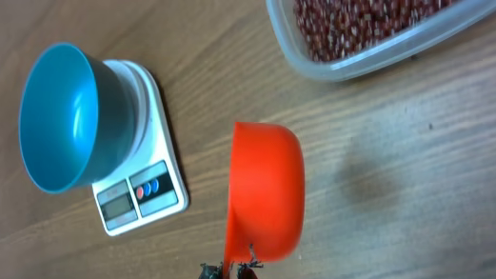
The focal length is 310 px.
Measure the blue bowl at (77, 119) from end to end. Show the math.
Physical span ≈ 16.2 cm
Endpoints: (51, 45), (92, 182)
Span in pixels = sqrt((92 - 51)^2 + (182 - 45)^2) = 143 px
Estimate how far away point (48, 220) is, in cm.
54.5
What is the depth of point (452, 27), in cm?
17.9
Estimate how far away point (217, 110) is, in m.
0.352
